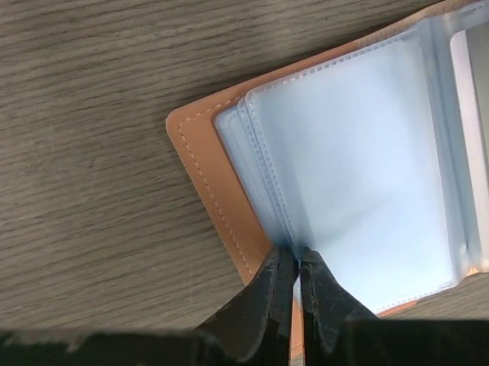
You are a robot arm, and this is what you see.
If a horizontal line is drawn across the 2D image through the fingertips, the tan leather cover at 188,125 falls above it.
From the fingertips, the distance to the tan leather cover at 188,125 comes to 56 millimeters.
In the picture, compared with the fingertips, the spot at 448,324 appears lower.
